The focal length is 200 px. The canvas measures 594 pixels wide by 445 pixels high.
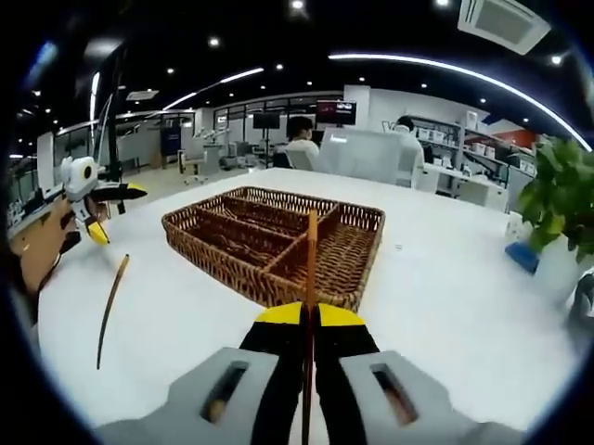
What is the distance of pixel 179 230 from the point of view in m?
0.253

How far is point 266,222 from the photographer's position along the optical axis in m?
0.388

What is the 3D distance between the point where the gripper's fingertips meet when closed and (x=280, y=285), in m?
0.064

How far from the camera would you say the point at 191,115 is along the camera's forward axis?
4.834 meters

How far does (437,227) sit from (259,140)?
5.455 meters

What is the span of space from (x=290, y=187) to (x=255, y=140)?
5.136 metres

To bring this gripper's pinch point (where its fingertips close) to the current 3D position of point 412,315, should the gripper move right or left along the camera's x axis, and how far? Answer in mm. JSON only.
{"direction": "right", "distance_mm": 115}

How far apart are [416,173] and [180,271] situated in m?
2.323

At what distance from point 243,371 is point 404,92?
521.6 centimetres

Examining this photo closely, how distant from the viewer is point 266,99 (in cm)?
495.0

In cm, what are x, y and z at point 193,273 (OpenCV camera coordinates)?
(-16.5, 8.2, 24.4)

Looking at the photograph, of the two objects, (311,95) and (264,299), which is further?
(311,95)

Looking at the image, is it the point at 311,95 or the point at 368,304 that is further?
the point at 311,95

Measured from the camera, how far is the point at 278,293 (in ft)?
0.609

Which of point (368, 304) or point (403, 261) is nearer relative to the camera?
point (368, 304)

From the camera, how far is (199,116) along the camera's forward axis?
4890 mm

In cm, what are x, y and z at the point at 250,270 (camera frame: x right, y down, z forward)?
(-5.9, 5.6, 19.3)

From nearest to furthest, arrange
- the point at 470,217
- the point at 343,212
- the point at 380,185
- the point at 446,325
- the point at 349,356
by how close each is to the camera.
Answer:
the point at 349,356
the point at 446,325
the point at 343,212
the point at 470,217
the point at 380,185

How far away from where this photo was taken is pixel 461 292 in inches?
8.39

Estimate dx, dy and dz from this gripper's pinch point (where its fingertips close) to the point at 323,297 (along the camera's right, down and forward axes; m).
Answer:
(0.003, 0.014, 0.032)

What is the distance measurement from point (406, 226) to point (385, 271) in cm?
19.5

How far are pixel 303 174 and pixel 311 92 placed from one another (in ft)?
16.377

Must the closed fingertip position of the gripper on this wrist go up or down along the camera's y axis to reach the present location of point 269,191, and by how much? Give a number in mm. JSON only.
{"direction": "up", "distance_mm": 116}

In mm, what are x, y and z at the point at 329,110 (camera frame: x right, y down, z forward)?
(340, -1576, 2618)

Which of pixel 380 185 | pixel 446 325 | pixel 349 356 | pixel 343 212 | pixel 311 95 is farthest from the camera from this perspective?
pixel 311 95

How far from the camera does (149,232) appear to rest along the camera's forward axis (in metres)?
0.334

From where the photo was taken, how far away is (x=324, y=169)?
1076 millimetres
